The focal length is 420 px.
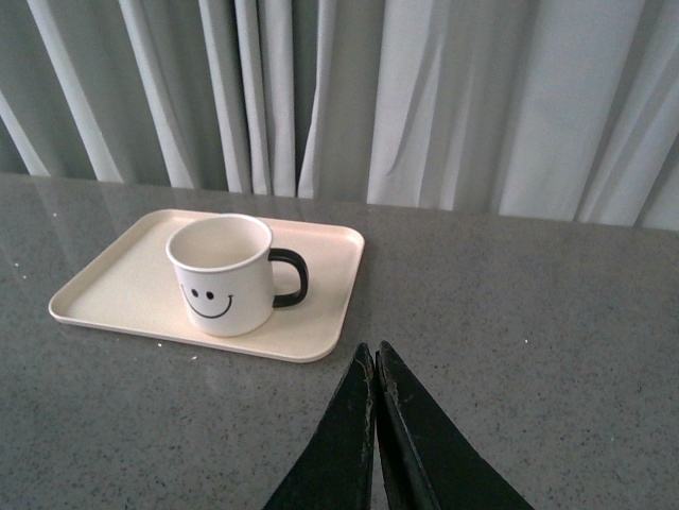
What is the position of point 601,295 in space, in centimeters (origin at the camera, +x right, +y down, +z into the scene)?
(28.4, 3.9, 45.7)

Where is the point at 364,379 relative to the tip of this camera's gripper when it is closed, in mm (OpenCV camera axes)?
(-3, 1, -18)

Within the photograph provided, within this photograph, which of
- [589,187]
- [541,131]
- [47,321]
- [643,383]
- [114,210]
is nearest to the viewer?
[643,383]

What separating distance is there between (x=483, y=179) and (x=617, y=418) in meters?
0.351

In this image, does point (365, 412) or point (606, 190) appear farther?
point (606, 190)

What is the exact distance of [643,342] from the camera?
0.399 m

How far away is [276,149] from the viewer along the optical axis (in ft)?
1.987

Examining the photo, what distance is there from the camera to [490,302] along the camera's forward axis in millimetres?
448

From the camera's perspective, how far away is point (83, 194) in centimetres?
65.9

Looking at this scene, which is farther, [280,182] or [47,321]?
[280,182]

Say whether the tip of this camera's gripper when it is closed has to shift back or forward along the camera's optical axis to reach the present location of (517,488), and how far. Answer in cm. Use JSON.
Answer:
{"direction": "forward", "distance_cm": 18.8}

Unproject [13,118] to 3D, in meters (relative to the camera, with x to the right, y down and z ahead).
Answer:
(-0.512, -0.222, 0.657)

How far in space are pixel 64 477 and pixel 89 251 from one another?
1.024 ft

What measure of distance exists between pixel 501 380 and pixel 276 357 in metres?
0.197

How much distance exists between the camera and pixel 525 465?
0.989 feet

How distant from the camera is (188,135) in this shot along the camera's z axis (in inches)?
25.07

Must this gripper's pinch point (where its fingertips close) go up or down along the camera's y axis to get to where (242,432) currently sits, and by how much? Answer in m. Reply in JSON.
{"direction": "down", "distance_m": 0.111}

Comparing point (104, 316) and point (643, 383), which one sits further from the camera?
point (104, 316)

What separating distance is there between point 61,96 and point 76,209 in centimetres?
18.8

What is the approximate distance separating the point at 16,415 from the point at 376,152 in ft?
1.558

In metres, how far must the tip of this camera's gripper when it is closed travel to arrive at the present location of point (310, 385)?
0.275

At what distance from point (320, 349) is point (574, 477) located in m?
0.219

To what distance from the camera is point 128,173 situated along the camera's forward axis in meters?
0.694

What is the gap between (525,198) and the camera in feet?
1.882

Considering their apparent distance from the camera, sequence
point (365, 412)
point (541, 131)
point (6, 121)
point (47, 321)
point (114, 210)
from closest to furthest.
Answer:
1. point (365, 412)
2. point (47, 321)
3. point (541, 131)
4. point (114, 210)
5. point (6, 121)

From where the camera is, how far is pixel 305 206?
0.627 metres

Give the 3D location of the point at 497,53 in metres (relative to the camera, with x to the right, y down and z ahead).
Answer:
(0.183, -0.240, 0.487)
